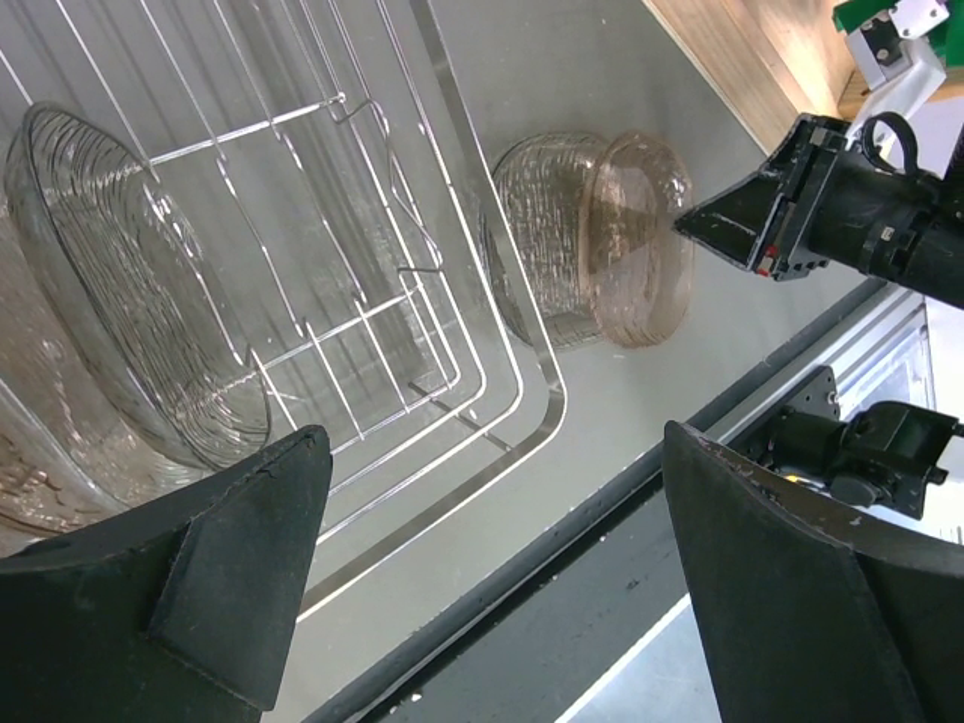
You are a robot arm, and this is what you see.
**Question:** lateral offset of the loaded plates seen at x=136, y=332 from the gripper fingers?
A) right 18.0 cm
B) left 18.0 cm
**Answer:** B

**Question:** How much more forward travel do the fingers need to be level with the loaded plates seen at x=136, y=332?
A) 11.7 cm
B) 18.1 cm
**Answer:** A

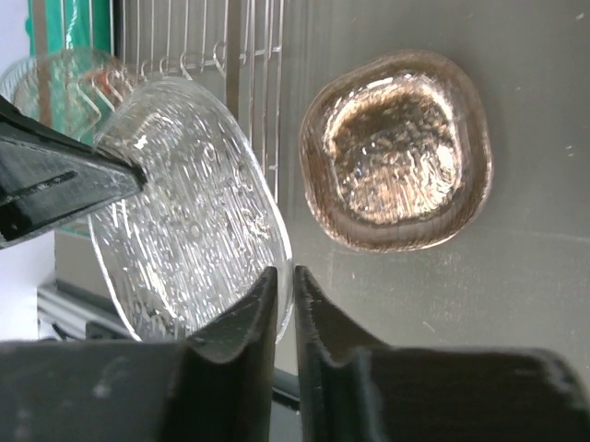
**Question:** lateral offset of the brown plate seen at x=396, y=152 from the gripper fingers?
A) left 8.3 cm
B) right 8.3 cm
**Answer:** B

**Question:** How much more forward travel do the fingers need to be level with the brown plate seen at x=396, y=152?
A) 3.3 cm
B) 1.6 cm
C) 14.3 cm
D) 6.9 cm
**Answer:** C

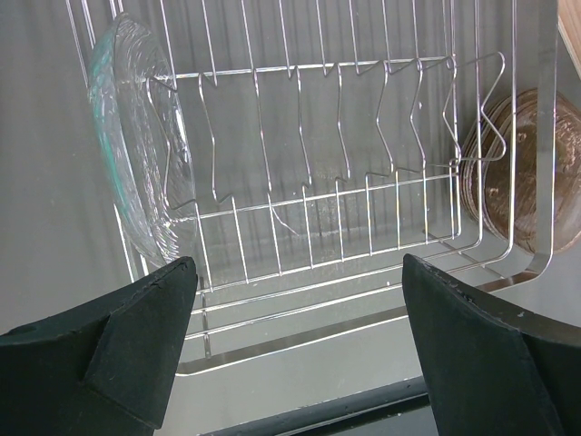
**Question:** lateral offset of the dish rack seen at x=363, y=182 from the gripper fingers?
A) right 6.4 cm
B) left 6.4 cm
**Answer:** A

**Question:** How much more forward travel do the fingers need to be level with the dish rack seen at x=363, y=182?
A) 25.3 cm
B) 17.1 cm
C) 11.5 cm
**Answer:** B

